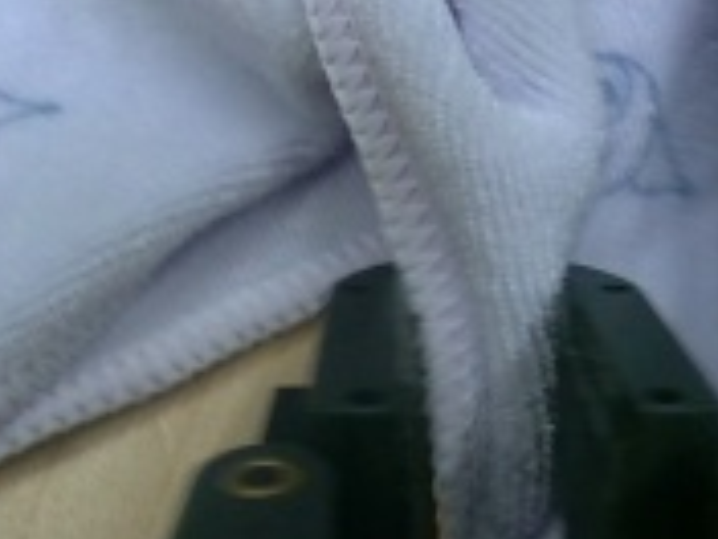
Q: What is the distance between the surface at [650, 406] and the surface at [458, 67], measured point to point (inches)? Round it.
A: roughly 2 inches
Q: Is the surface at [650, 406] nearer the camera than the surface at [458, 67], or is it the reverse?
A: the surface at [650, 406]
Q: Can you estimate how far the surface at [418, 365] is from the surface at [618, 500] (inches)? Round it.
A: roughly 1 inch
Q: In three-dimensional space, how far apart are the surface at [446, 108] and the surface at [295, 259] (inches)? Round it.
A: roughly 1 inch
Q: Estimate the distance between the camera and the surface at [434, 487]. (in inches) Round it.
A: roughly 4 inches
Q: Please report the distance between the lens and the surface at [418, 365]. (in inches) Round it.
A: roughly 4 inches
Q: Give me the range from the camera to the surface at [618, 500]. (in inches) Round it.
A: roughly 3 inches
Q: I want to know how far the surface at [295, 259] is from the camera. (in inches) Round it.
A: roughly 4 inches
